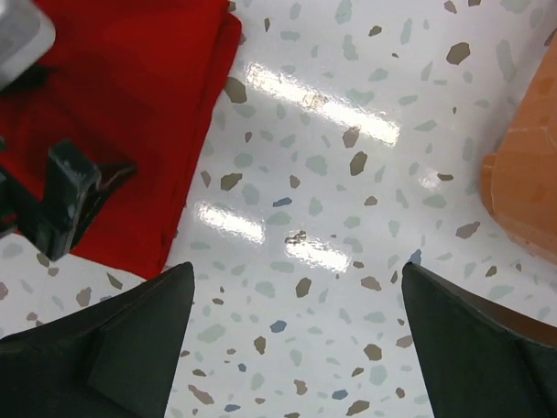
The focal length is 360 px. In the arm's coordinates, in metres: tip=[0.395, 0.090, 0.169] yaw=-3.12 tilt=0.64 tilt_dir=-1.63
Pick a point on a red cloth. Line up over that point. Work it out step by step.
Red cloth: pixel (137, 82)
Going straight down, the gripper lands at: (289, 201)
Gap right in the picture ≈ -0.111 m
Gap up in the picture ≈ 0.093 m
Picture right, in the arm's axes = (cos(yaw), sin(yaw)) = (cos(-3.12), sin(-3.12)) = (-1.000, -0.022)
Picture up, in the arm's axes = (-sin(yaw), cos(yaw)) = (0.022, -1.000)
Move = gap right · picture right + gap up · picture up = -0.111 · (-1.000, -0.022) + 0.093 · (0.022, -1.000) = (0.113, -0.091) m
New position = tip + move = (0.395, 0.090) + (0.113, -0.091) = (0.508, -0.001) m
Distance to move = √(0.113² + (-0.091)²) = 0.145 m
Lined up before moving (within 0.02 m)? 0.145 ≥ 0.02, so no
